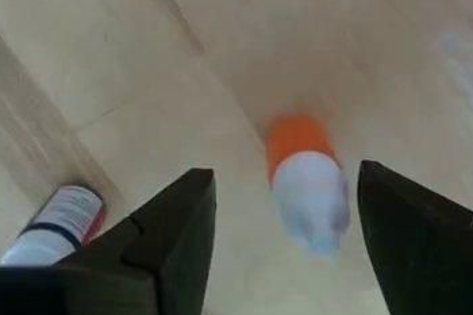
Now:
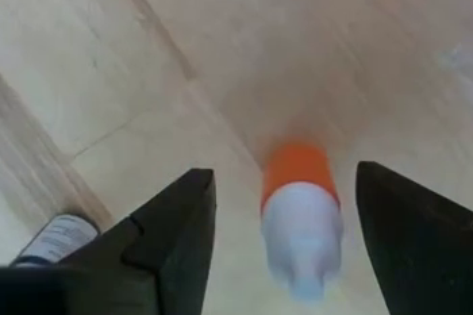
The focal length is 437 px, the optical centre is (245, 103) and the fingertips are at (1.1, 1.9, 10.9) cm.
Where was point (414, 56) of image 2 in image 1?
[408, 39]
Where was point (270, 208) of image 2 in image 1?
[279, 176]
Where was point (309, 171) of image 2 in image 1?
[312, 142]
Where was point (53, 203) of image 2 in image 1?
[58, 174]
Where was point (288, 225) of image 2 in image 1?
[298, 188]
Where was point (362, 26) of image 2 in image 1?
[363, 10]
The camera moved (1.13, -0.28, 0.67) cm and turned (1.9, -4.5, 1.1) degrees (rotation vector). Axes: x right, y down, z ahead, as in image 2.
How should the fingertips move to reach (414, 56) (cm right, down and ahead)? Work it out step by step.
In image 1: (408, 39)
Lens distortion: small
Without the rotation = (408, 39) rotated by (-1.9, 4.5, -1.1) degrees = (446, 48)
Parallax in x = 446 − 414 = 32 px
Pixels from centre = 446 − 245 = 201 px
Depth = (focal length × move right − pixels from centre × move ahead) / parallax = (437 × 1.13 − 201 × 0.67) / 32 = (493.81 − 134.67) / 32 = 359.14 / 32 = 11.2 cm
Right of the camera = (x − centre x) × depth / focal length = (414 − 245) × 11.2 / 437 = 4.3 cm
Down from the camera = (y − centre y) × depth / focal length = (56 − 103) × 11.2 / 437 = -1.2 cm
From the fingertips = (right, down, depth) − fingertips = (4.3, -1.2, 11.2) − (1.1, 1.9, 10.9) = (3.2, -3.1, 0.3) cm
Is that point where the fingertips would close? no
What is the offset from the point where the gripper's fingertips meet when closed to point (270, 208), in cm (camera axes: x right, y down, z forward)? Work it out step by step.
In image 1: (279, 176)
Lens distortion: small
Without the rotation = (279, 176) rotated by (-1.9, 4.5, -1.1) degrees = (316, 191)
Parallax in x = 316 − 270 = 46 px
Pixels from centre = 316 − 245 = 71 px
Depth = (focal length × move right − pixels from centre × move ahead) / parallax = (437 × 1.13 − 71 × 0.67) / 46 = (493.81 − 47.57) / 46 = 446.24 / 46 = 9.7 cm
Right of the camera = (x − centre x) × depth / focal length = (270 − 245) × 9.7 / 437 = 0.6 cm
Down from the camera = (y − centre y) × depth / focal length = (208 − 103) × 9.7 / 437 = 2.3 cm
From the fingertips = (right, down, depth) − fingertips = (0.6, 2.3, 9.7) − (1.1, 1.9, 10.9) = (-0.5, 0.4, -1.2) cm
Is that point where the fingertips would close? yes
